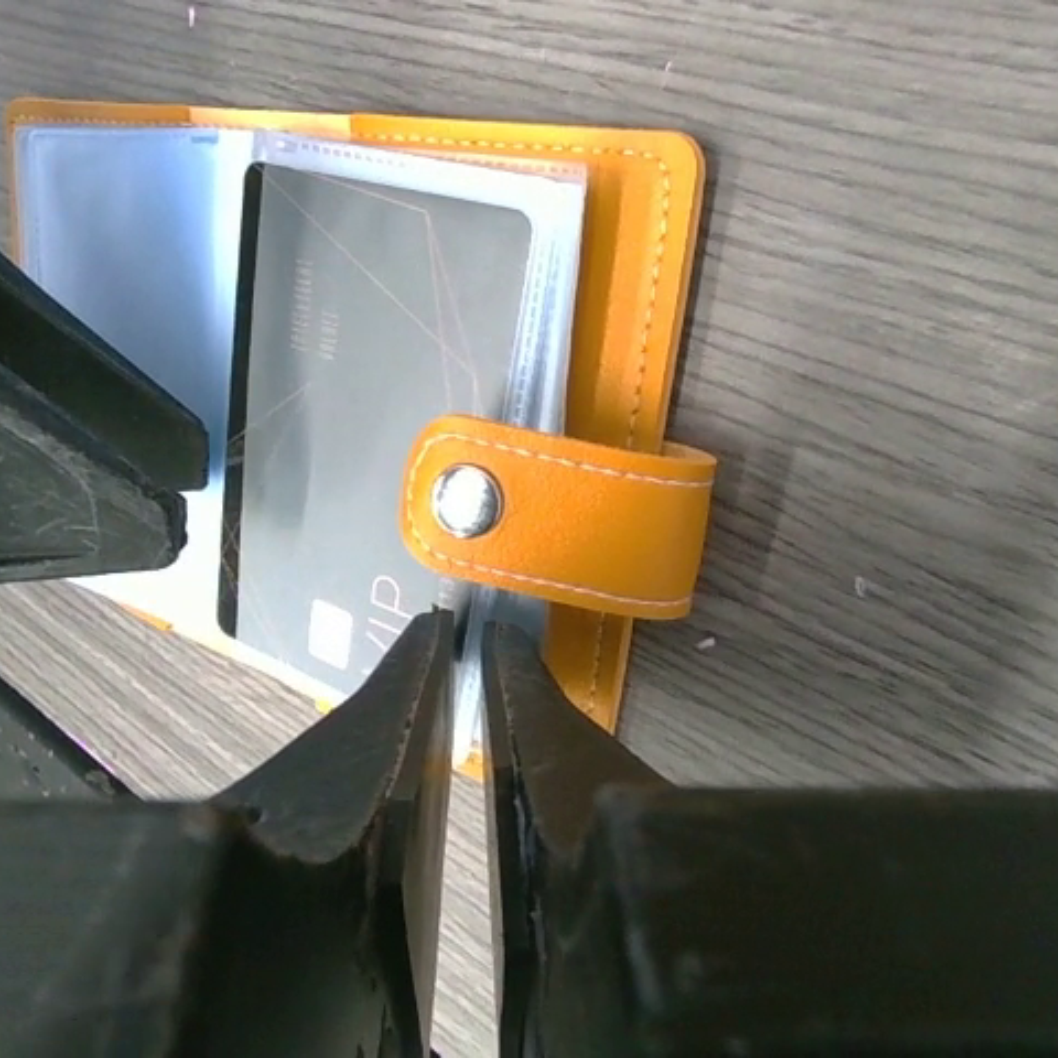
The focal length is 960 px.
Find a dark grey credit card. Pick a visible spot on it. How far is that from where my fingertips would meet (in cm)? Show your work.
Where the fingertips would meet: at (459, 641), depth ≈ 14.9 cm
Dark grey credit card: at (380, 265), depth ≈ 14.4 cm
Ahead = object depth - fingertip depth = 14.4 - 14.9 = -0.5 cm
Right of the fingertips ≈ -1.2 cm
Down from the fingertips ≈ -5.7 cm
Distance = √(ahead² + right² + down²) = √((-0.5)² + (-1.2)² + (-5.7)²) = 5.8 cm
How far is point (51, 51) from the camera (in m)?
0.198
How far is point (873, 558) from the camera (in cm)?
12.2
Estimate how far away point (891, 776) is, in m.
0.126
